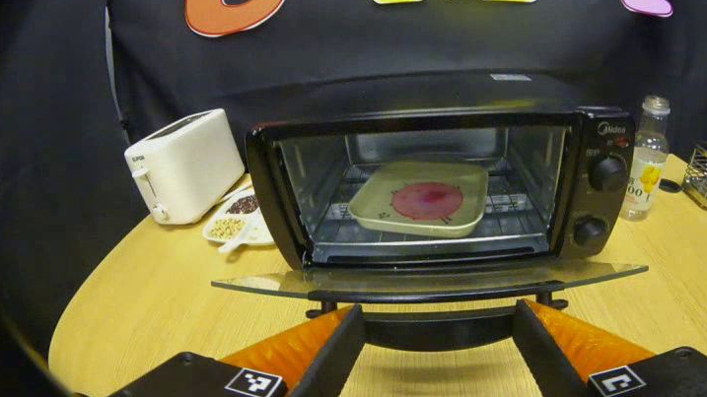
(1) The pale tray at column 376, row 210 is less than 57 cm from camera, true? Return a boolean.
Solution: True
(2) Looking at this photo, what's the depth of the black electric oven at column 603, row 154 in cm?
Solution: Approximately 18.2 cm
(3) The spot at column 540, row 144 and the white toaster at column 182, row 164: which one is nearer to the camera?
Solution: The spot at column 540, row 144
